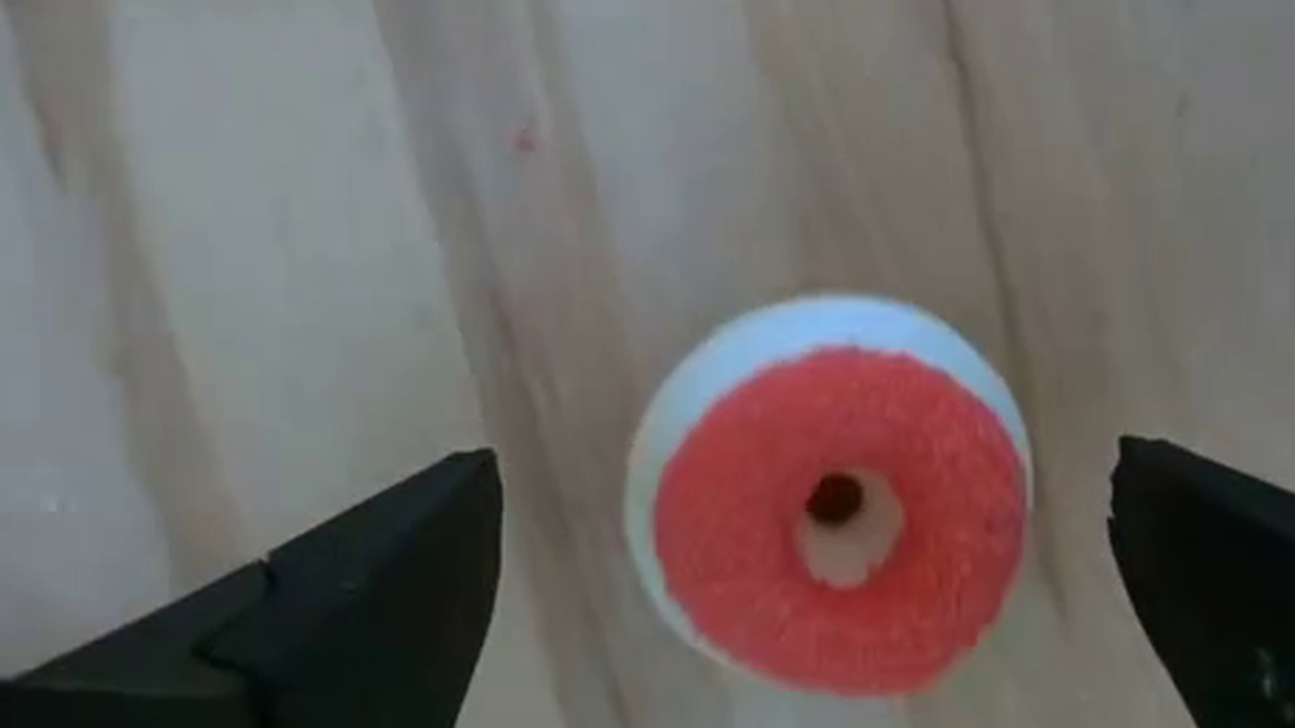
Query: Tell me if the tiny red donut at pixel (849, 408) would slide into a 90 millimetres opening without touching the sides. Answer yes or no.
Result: Yes.
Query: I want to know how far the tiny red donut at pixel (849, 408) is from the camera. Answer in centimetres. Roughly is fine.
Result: The camera is 11 centimetres from the tiny red donut at pixel (849, 408).
